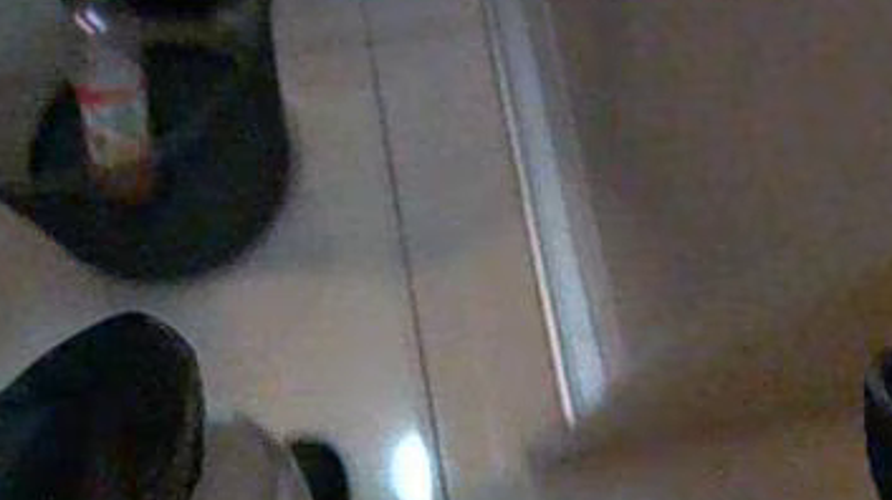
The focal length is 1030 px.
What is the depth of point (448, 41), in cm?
83.5
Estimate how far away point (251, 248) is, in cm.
76.6
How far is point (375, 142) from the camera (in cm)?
80.2
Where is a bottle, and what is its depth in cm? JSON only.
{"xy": [109, 71], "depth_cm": 72.2}
